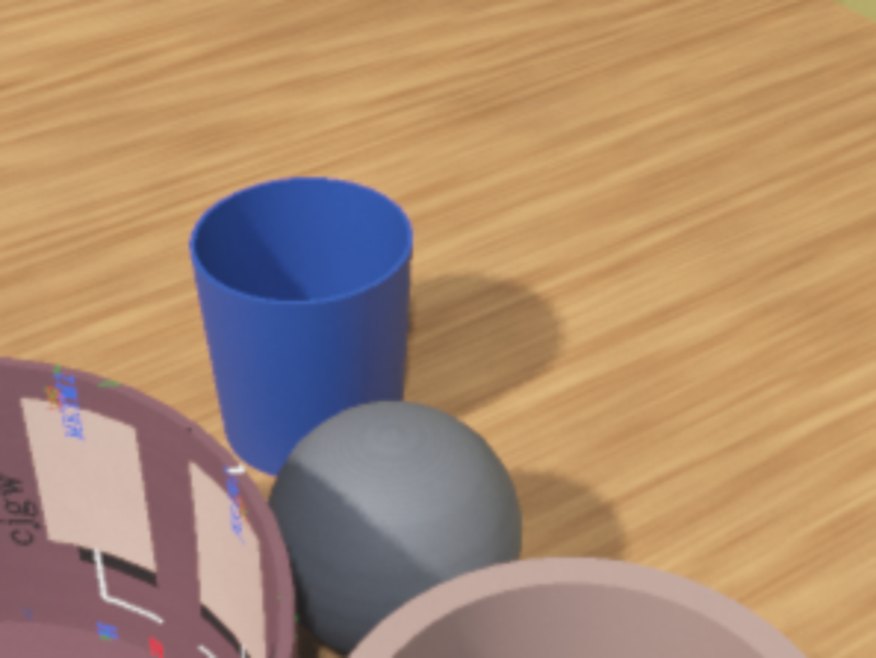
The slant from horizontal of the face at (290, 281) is 86°.
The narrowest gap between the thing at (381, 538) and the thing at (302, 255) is 0.6 inches.
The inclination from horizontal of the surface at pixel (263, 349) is 87°.
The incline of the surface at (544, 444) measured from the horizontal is 0°.
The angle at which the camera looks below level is 38°.
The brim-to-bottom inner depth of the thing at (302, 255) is 1.5 inches.
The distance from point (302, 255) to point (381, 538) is 3.5 inches.
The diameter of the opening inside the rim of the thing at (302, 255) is 1.5 inches.
